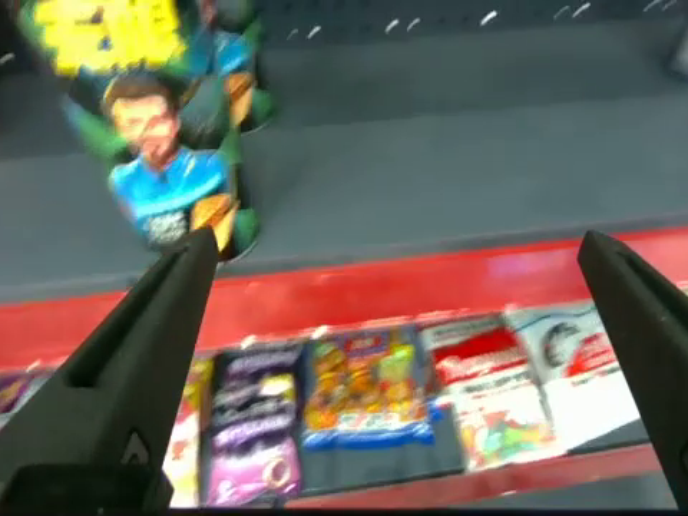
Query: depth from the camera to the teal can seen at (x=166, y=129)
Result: 0.205m.
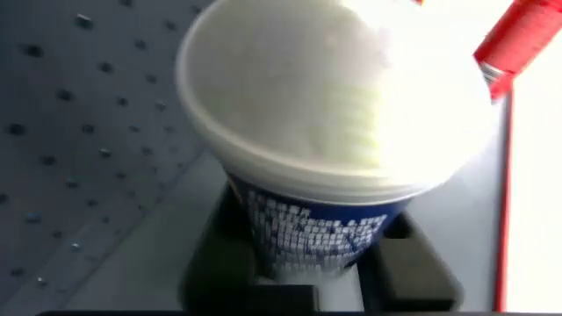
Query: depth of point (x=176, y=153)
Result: 0.251m.
